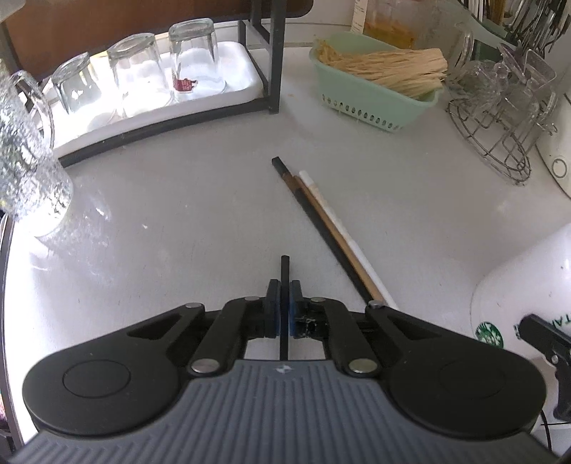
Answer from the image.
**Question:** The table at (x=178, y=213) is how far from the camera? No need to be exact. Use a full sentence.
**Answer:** The table at (x=178, y=213) lies at roughly 20 centimetres from the camera.

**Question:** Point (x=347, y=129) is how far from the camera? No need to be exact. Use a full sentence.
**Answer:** Point (x=347, y=129) lies at roughly 26 centimetres from the camera.

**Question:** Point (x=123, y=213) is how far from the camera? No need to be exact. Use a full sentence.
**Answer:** Point (x=123, y=213) lies at roughly 20 centimetres from the camera.

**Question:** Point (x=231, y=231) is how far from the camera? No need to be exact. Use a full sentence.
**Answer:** Point (x=231, y=231) lies at roughly 20 centimetres from the camera.

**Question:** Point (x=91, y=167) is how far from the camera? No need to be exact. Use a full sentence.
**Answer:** Point (x=91, y=167) lies at roughly 22 centimetres from the camera.

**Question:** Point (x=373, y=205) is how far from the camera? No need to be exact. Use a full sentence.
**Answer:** Point (x=373, y=205) lies at roughly 22 centimetres from the camera.

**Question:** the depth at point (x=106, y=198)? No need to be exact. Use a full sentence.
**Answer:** The distance between the lens and point (x=106, y=198) is 20 centimetres.

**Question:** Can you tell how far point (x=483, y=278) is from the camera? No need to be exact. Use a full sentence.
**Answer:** In camera coordinates, point (x=483, y=278) has a depth of 19 centimetres.

